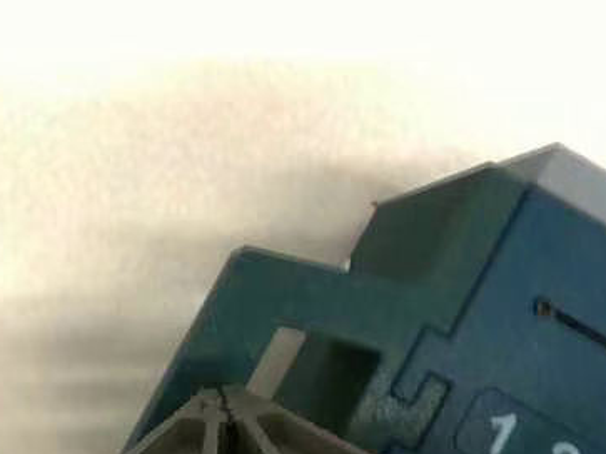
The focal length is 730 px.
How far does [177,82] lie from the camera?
24.2 cm

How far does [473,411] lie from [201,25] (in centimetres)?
15.4

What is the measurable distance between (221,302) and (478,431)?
0.201 feet

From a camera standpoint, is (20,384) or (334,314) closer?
(334,314)

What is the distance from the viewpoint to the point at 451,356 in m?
0.160

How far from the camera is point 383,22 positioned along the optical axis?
25.8cm

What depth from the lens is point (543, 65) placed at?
268 millimetres

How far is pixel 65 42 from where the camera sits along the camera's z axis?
23.6 centimetres

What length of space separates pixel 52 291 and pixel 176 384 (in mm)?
97

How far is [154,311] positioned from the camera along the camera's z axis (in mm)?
233

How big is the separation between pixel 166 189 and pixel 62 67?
5.3cm

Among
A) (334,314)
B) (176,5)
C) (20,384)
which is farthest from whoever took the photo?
(176,5)

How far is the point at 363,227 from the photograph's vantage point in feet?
0.818

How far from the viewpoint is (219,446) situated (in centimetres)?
10.7

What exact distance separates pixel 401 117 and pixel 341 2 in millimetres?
44

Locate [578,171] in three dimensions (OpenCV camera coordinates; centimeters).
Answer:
(5.9, -1.2, 17.1)

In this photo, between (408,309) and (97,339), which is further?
(97,339)

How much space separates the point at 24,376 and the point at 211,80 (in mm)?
116

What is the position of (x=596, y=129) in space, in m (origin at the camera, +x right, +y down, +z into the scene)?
(0.097, -0.032, 0.269)

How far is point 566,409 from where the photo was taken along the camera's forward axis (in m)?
0.164

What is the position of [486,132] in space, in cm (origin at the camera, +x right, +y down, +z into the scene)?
(6.0, -3.1, 26.1)

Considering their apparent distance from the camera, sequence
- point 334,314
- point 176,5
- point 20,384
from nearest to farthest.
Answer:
1. point 334,314
2. point 20,384
3. point 176,5
